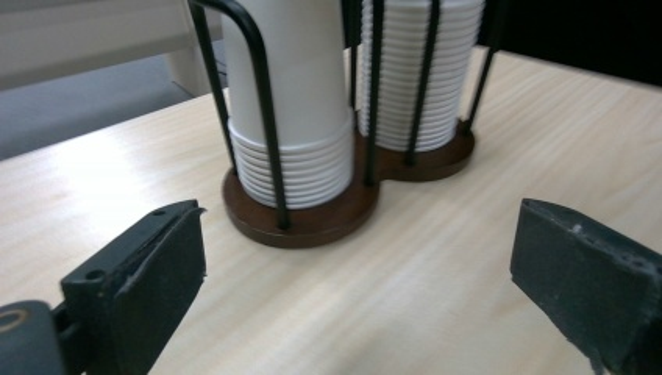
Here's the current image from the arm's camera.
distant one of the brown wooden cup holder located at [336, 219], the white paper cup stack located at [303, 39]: the brown wooden cup holder
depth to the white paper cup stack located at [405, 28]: 19.7 cm
